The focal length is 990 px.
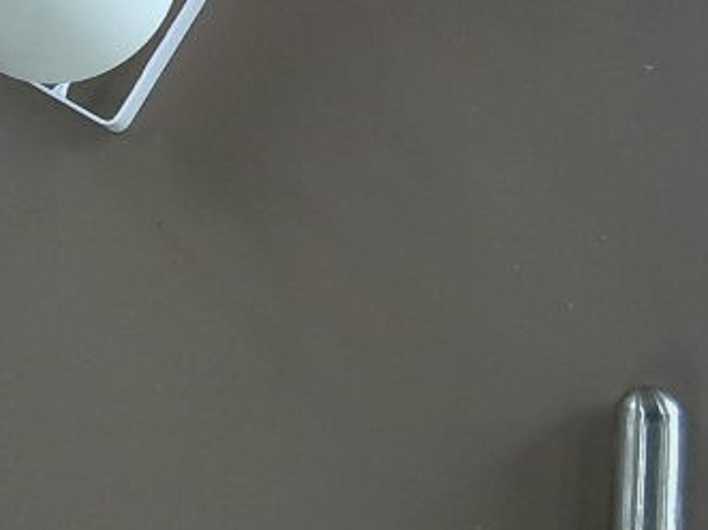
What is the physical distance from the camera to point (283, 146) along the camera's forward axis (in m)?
0.378

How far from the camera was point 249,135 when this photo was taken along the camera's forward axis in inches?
14.90

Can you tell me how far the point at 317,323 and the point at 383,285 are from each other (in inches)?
1.12

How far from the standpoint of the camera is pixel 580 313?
37.0 cm

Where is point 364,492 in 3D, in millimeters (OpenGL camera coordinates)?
(4, -82, -368)

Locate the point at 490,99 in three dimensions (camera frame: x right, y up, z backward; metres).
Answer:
(0.052, 0.063, -0.376)

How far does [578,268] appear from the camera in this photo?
371mm

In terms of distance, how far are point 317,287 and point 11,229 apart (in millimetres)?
119

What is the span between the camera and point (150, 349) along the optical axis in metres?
0.374

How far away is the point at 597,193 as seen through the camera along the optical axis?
372 mm

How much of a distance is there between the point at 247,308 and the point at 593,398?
0.429ft

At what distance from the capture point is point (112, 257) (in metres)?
0.377

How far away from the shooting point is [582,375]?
368 millimetres

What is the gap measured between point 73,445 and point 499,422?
6.16 inches

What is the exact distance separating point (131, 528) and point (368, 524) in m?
0.086

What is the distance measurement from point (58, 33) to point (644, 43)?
0.220 metres

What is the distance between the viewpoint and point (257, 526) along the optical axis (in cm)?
36.8

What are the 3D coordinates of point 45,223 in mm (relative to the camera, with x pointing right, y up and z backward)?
(-118, 16, -379)
